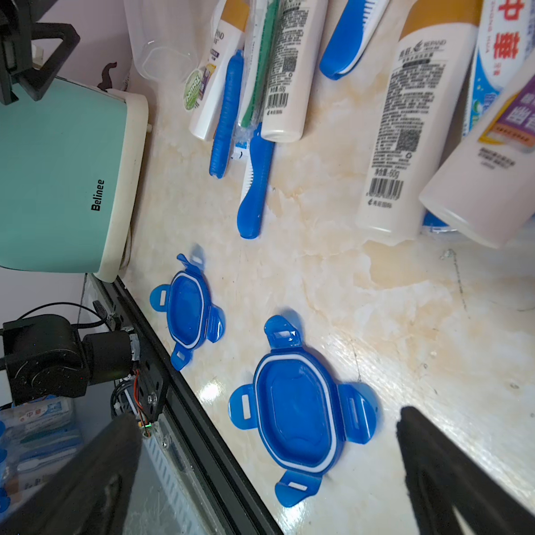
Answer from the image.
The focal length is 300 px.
1. Q: how far are the fingertips from the blue lid at (x=295, y=407)?
[A] 153 mm
[B] 418 mm
[C] 691 mm
[D] 253 mm
A
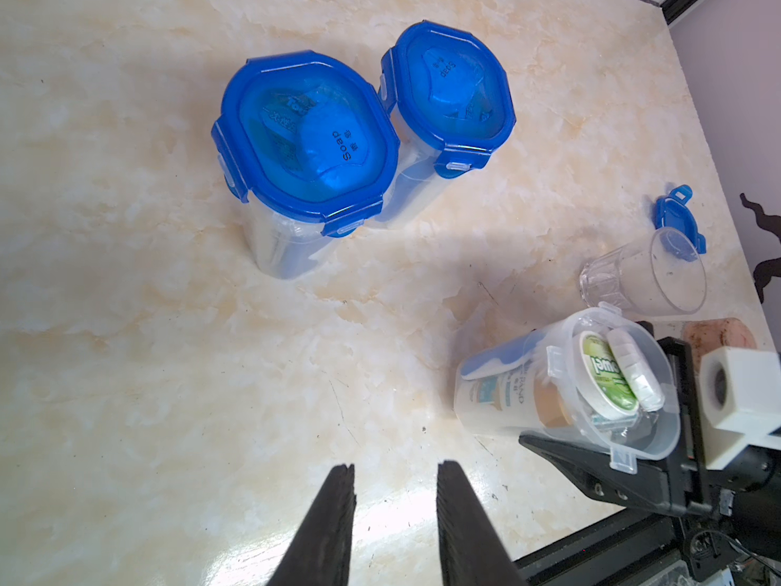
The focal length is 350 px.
2. Q: how far are the fingertips from the white soap disc at (x=629, y=372)?
[A] 273 mm
[B] 169 mm
[C] 105 mm
[D] 65 mm
B
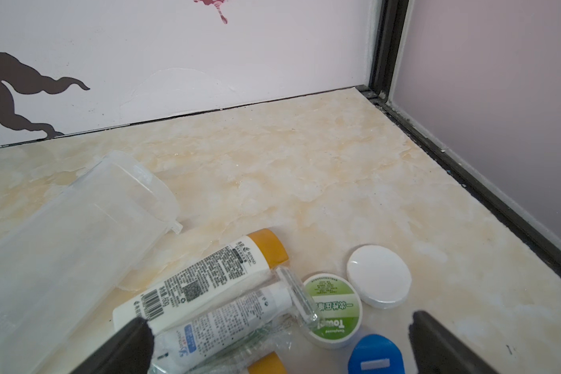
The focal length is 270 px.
3. Q: how far are the fingertips from the toothpaste tube at (x=222, y=329)?
[A] 82 mm
[B] 39 mm
[C] 19 mm
A
